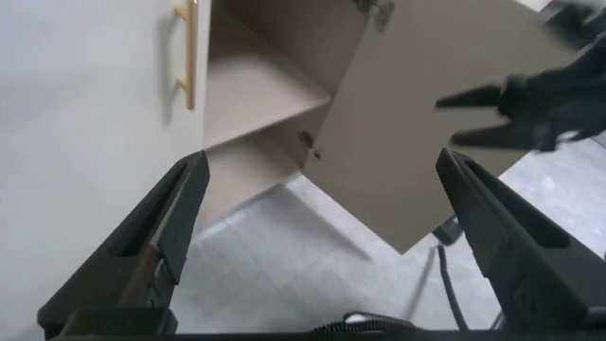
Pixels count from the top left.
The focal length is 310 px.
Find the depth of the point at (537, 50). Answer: Around 21.3 inches.
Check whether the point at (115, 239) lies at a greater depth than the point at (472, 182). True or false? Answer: false
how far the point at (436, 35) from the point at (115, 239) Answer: My estimate is 28.2 inches.
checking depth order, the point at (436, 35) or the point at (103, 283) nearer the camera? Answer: The closer one is the point at (103, 283).
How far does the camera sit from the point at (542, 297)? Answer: Roughly 3.0 inches from the viewpoint.
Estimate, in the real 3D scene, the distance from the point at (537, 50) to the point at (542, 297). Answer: Straight line: 25.0 inches.
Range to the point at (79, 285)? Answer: Its depth is about 2.9 inches.
